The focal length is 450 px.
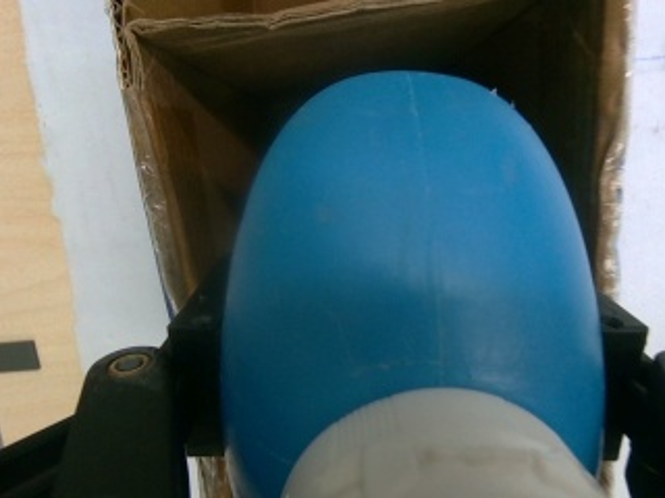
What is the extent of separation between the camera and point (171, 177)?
105 mm

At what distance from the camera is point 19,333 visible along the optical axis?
308 mm

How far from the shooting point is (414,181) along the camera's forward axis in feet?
0.234

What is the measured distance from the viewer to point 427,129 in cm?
7.5

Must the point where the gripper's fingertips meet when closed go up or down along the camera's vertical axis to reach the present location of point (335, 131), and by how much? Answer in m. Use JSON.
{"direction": "up", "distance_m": 0.028}

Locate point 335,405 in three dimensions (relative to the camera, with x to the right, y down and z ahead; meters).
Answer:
(0.000, 0.022, 0.063)

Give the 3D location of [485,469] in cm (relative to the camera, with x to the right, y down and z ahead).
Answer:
(1.7, 2.5, 5.0)

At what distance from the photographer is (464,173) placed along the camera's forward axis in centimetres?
7.2

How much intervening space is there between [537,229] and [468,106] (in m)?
0.025

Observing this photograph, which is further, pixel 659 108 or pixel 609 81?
pixel 659 108

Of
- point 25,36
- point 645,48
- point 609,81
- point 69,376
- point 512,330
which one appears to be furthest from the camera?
point 69,376

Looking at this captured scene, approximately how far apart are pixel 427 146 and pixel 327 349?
1.44 inches

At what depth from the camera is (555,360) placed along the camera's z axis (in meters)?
0.067

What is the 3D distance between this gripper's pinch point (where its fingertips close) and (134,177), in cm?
21.3

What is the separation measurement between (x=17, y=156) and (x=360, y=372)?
12.09 inches

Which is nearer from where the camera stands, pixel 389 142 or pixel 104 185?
pixel 389 142

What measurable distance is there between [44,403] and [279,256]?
33.1 cm

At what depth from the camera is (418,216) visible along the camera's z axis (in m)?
0.069

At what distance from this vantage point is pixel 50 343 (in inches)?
12.12

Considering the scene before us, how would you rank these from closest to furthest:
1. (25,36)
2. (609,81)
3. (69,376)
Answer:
(609,81)
(25,36)
(69,376)

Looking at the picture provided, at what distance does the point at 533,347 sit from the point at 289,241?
0.040 meters

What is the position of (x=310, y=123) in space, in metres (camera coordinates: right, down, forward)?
(-0.004, -0.022, 0.081)

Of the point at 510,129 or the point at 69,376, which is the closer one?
the point at 510,129

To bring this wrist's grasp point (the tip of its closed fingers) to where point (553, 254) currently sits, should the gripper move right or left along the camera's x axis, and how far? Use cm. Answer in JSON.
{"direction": "right", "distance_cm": 2.4}

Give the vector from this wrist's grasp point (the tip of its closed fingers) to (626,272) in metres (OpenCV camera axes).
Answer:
(0.162, 0.006, 0.147)

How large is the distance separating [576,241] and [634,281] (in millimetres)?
233

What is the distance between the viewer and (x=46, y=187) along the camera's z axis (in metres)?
0.286
